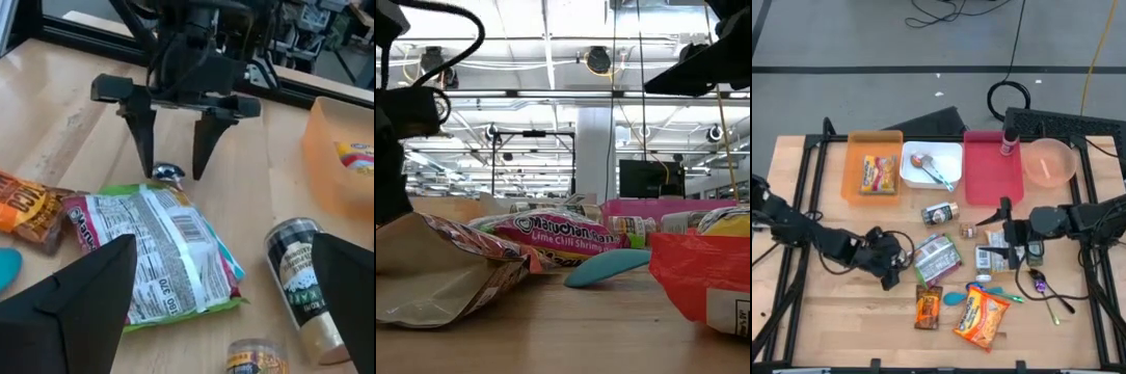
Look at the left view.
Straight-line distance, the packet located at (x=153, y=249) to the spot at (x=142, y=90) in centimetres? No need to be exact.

16 cm

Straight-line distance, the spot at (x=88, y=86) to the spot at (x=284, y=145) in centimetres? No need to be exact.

30 cm

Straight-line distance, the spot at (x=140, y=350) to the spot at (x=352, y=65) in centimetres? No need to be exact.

382 cm

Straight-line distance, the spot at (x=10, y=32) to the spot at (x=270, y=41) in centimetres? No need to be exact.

43 cm

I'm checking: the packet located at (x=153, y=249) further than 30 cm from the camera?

no

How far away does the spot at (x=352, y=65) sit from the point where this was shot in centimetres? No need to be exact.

338 cm

